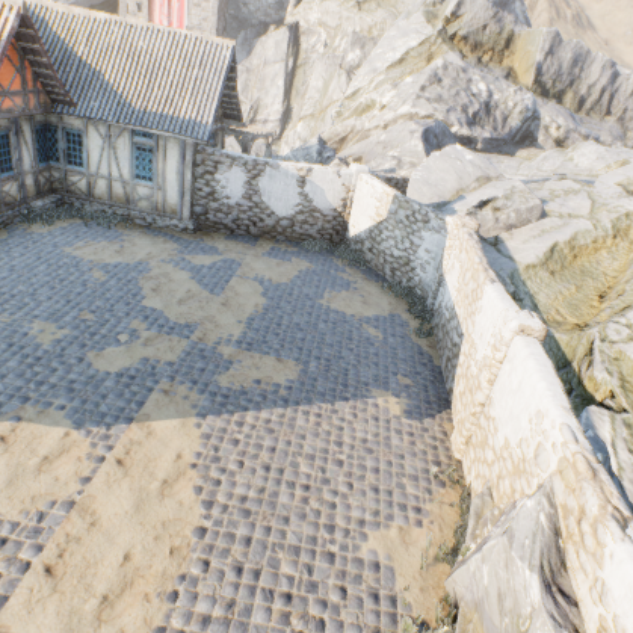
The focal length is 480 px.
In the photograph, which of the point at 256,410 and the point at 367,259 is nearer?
the point at 256,410

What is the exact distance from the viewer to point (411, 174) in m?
19.1

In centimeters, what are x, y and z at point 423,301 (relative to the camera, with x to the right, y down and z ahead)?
(362, -49, 1603)

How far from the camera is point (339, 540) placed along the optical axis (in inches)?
301

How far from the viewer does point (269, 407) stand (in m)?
10.2

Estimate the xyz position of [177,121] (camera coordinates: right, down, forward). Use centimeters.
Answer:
(-460, -649, 1638)

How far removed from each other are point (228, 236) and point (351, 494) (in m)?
12.5

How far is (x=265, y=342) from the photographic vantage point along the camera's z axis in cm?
1243

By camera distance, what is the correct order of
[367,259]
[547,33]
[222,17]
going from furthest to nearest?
[222,17]
[547,33]
[367,259]

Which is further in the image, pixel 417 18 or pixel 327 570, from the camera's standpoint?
pixel 417 18

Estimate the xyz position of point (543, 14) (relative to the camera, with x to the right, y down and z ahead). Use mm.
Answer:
(29143, -38662, 61129)

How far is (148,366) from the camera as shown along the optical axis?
35.3 ft

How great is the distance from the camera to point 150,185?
17.6 meters

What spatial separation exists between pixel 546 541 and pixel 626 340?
18.3 ft

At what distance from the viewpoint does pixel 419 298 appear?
1597 cm

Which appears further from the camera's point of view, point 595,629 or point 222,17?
point 222,17

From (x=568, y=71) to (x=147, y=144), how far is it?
1140 inches

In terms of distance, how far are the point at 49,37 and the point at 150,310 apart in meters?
11.3

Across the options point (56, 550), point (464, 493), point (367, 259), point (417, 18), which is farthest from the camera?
point (417, 18)

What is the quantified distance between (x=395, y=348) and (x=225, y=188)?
29.9 ft

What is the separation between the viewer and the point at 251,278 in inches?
615

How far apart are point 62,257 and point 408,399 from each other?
10904mm

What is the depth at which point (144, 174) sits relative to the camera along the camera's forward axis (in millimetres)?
17449
